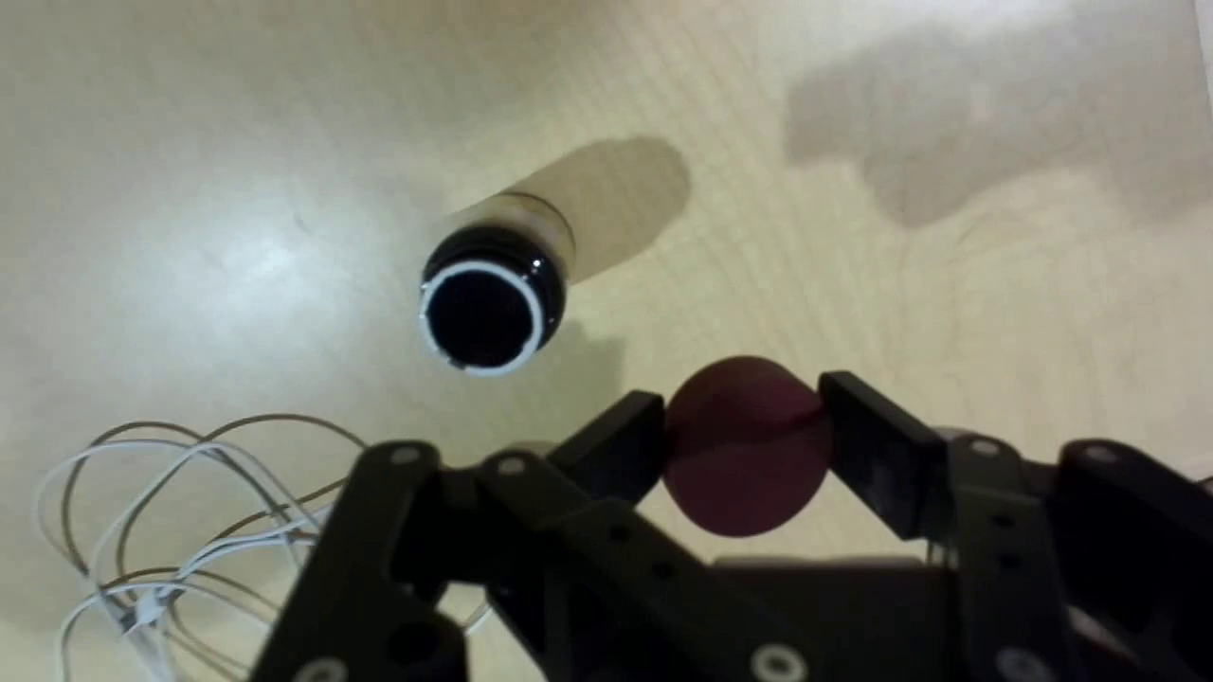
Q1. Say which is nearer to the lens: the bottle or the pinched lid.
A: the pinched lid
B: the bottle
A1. A

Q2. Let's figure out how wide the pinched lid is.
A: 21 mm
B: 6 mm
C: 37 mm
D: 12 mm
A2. C

